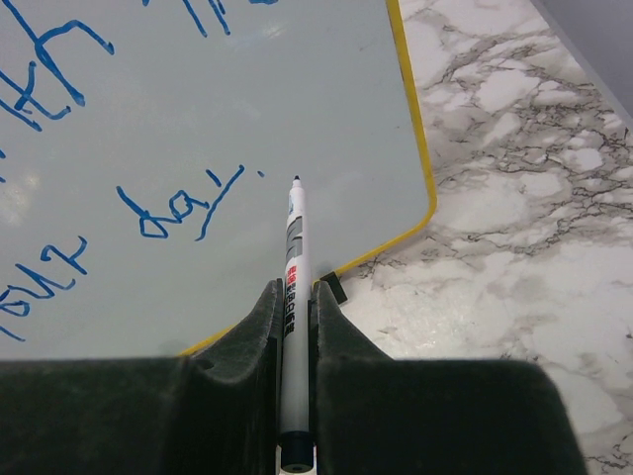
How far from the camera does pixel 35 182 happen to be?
19.0 centimetres

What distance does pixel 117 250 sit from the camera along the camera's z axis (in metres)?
0.230

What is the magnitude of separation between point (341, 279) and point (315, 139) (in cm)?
13.9

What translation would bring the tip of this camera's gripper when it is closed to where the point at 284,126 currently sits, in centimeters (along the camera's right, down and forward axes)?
(-1.4, -8.3, 6.5)

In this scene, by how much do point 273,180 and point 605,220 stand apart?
10.40 inches

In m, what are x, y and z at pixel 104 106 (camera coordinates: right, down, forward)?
(-0.100, -0.062, 0.178)

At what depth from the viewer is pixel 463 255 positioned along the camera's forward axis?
31.4cm

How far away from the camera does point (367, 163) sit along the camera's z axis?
0.248m

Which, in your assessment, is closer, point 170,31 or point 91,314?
point 170,31

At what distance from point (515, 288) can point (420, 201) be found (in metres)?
0.102

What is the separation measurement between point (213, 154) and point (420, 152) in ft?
0.441

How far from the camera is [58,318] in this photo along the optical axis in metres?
0.246

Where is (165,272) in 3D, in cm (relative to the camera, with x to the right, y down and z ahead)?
(-10.0, 2.1, 25.1)

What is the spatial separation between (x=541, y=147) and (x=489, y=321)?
6.32 inches

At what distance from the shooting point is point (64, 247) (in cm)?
21.7

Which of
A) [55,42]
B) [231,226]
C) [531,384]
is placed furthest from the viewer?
[231,226]

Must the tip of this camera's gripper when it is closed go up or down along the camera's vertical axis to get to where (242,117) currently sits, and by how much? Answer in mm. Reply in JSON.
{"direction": "up", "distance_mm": 84}

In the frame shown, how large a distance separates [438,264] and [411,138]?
11.6 centimetres

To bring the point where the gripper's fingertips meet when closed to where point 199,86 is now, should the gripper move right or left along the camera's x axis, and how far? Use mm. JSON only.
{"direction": "left", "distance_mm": 52}

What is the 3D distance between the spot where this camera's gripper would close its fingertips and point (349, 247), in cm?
14.7

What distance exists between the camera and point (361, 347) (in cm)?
8.7

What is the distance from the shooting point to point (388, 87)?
0.219m

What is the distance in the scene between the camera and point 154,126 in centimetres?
19.1

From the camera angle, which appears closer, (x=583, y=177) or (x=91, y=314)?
(x=91, y=314)

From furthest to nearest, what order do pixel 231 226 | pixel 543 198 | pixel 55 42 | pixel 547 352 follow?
pixel 543 198 > pixel 547 352 > pixel 231 226 > pixel 55 42

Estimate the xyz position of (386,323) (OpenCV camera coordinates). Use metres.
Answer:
(0.053, 0.066, 0.308)

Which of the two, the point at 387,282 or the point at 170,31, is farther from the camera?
the point at 387,282
